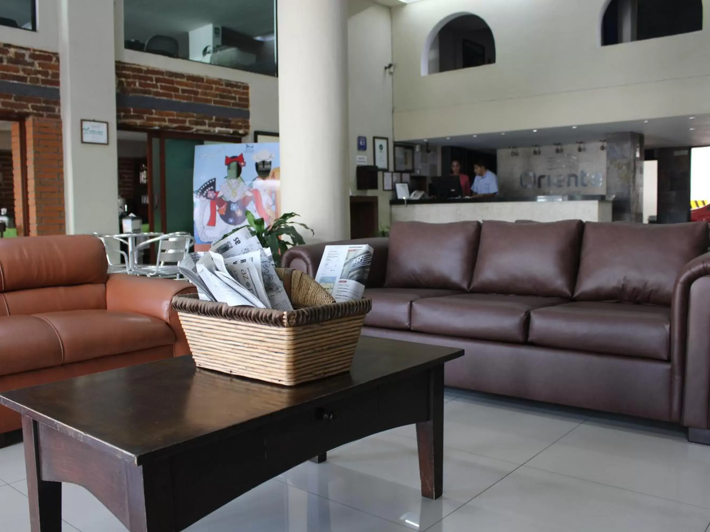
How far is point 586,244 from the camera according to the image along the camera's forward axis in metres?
3.79

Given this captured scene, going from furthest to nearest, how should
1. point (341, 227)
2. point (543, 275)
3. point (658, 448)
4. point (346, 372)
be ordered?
point (341, 227) → point (543, 275) → point (658, 448) → point (346, 372)

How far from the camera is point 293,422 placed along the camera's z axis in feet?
5.56

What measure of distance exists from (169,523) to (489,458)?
5.37ft

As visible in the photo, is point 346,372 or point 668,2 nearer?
point 346,372

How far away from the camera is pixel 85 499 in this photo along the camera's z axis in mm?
2331

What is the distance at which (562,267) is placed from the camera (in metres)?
3.79

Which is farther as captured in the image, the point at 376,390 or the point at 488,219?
the point at 488,219

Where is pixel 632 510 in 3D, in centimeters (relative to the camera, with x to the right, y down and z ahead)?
(93, 82, 222)

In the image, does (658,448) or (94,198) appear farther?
(94,198)

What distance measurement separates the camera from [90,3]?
7112 millimetres

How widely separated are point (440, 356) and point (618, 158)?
411 inches

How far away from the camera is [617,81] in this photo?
9600 mm

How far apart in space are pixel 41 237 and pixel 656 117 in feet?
28.0

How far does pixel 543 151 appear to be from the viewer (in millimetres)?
12974

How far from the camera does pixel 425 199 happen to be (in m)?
10.9

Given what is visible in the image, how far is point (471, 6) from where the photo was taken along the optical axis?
425 inches

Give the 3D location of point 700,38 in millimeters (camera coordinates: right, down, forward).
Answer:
(4686, -3086, 8989)

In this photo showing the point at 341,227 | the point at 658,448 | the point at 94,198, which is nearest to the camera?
the point at 658,448

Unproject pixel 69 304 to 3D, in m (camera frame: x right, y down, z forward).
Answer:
(-1.59, 0.22, 3.64)

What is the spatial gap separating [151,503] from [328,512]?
0.99 meters

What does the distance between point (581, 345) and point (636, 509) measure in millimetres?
1008

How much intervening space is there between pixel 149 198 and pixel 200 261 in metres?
6.70
